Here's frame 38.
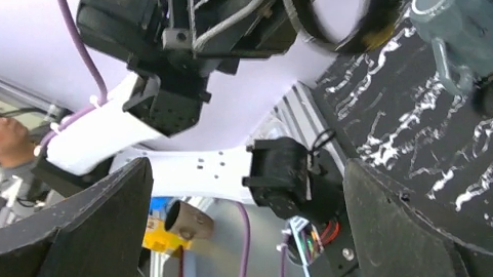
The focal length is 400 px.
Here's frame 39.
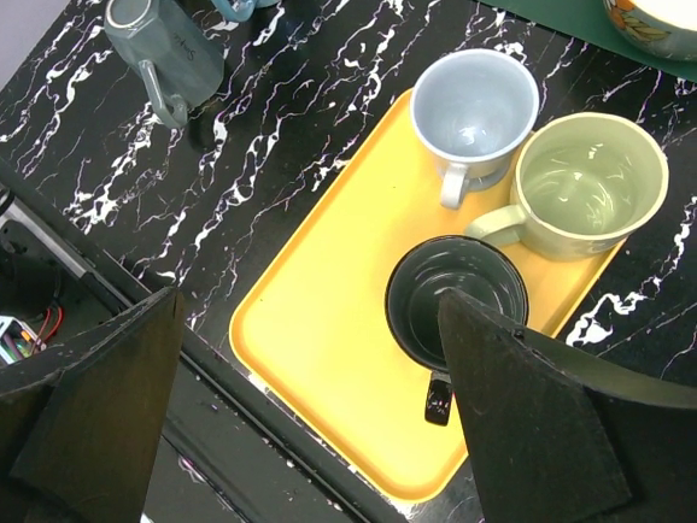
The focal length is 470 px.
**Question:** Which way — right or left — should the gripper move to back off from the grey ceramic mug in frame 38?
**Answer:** Left

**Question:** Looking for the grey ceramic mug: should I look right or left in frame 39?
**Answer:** Left

